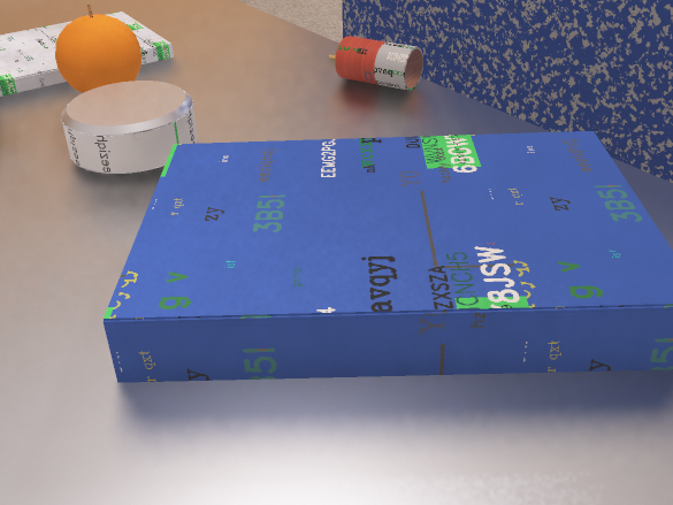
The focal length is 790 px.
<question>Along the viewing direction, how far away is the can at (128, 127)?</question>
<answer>about 48.5 cm</answer>
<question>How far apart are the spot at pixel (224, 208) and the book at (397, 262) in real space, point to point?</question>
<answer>about 9.8 cm</answer>
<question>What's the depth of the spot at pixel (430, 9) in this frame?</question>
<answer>about 113.5 cm</answer>
